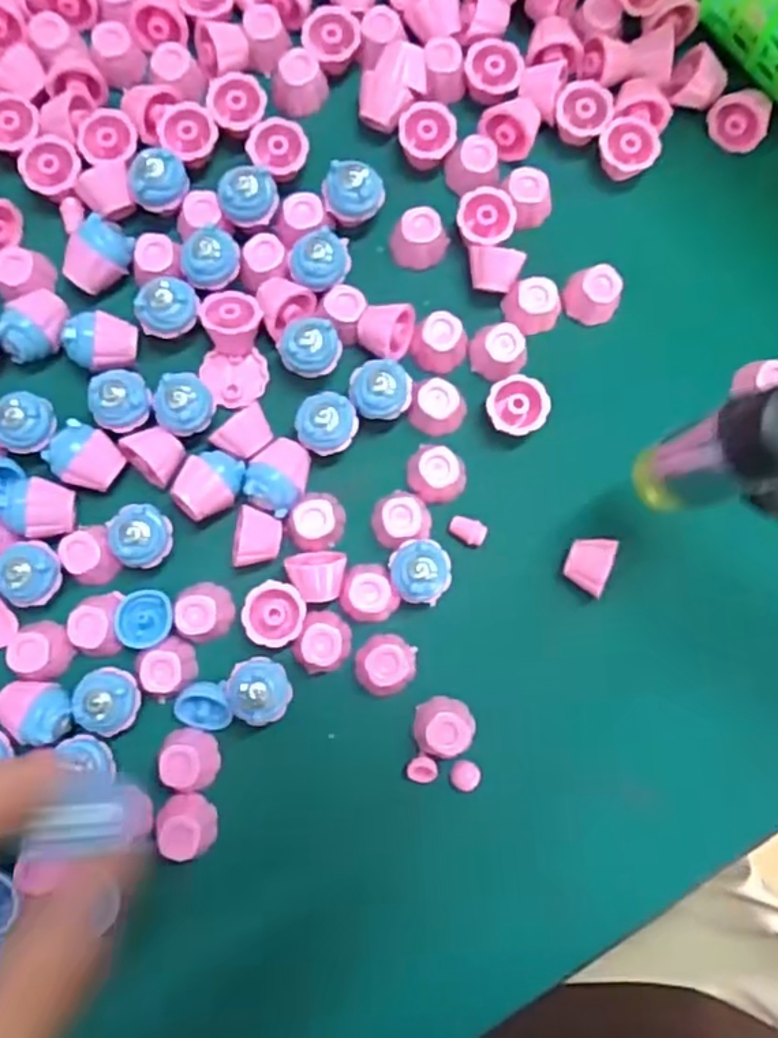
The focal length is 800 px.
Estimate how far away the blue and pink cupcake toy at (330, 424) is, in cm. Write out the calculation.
Opposite edges: (325, 391), (325, 457)
Physical size ≈ 2.3 cm
Apparent size = 457 - 391 = 66 px
Depth = focal length × physical size / apparent size = 800 × 2.3 / 66 = 27.9 cm
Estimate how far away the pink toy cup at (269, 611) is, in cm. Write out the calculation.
Opposite edges: (273, 580), (273, 650)
Physical size ≈ 2.4 cm
Apparent size = 650 - 580 = 70 px
Depth = focal length × physical size / apparent size = 800 × 2.4 / 70 = 27.4 cm
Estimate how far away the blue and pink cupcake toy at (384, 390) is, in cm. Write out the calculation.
Opposite edges: (348, 390), (413, 390)
Physical size ≈ 2.2 cm
Apparent size = 413 - 348 = 65 px
Depth = focal length × physical size / apparent size = 800 × 2.2 / 65 = 27.1 cm
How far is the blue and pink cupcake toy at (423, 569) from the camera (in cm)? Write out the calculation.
Opposite edges: (419, 539), (419, 606)
Physical size ≈ 2.2 cm
Apparent size = 606 - 539 = 67 px
Depth = focal length × physical size / apparent size = 800 × 2.2 / 67 = 26.3 cm
